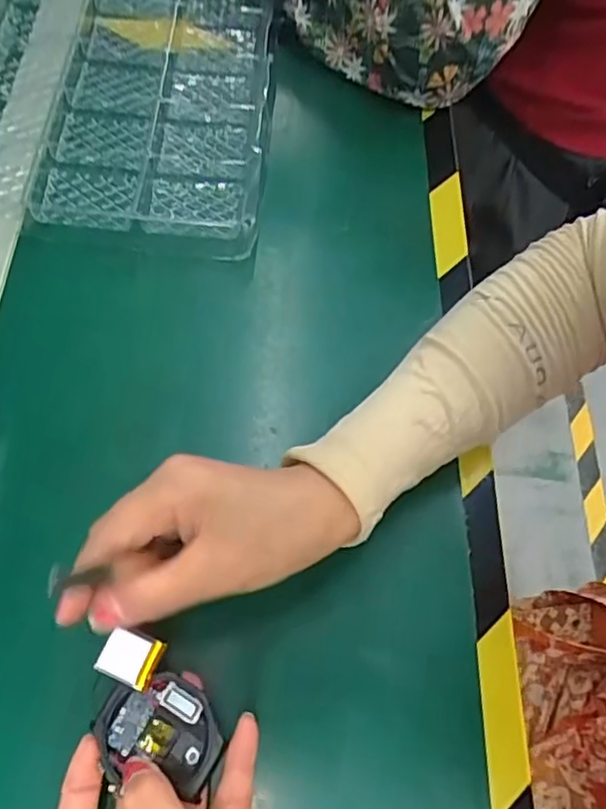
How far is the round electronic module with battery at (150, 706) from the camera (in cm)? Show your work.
Edges: (114, 630), (114, 794)
Physical size ≈ 6.7 cm
Apparent size = 794 - 630 = 164 px
Focal length ≈ 610 px
Distance from the camera = focal length × physical size / apparent size = 610 × 6.7 / 164 = 24.9 cm
